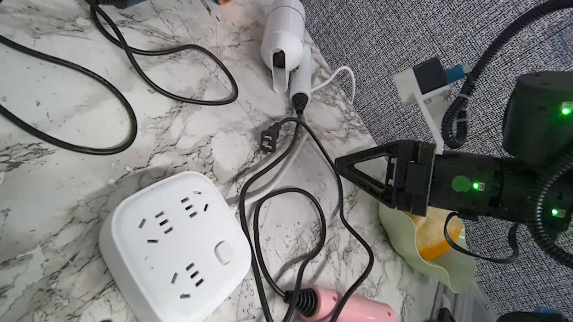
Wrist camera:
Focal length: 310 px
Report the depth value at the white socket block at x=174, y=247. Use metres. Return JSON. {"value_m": 0.217}
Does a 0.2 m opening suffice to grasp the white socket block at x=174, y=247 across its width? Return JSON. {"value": true}
